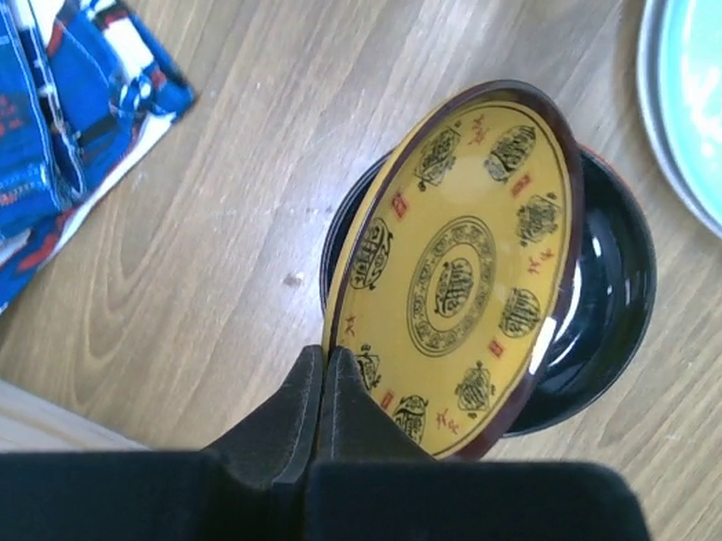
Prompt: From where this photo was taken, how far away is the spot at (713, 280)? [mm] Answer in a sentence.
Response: The distance between the lens and the spot at (713, 280) is 268mm.

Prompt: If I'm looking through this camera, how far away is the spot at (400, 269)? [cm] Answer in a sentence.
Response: The distance from the camera to the spot at (400, 269) is 18.2cm.

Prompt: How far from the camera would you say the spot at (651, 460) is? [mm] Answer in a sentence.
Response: The spot at (651, 460) is at a depth of 291mm.

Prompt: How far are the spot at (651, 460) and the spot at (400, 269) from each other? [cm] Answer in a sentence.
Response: Going straight from the spot at (651, 460) to the spot at (400, 269) covers 21.0cm.

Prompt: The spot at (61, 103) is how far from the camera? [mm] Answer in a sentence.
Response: The spot at (61, 103) is at a depth of 281mm.

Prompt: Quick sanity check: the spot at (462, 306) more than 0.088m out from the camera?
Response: Yes

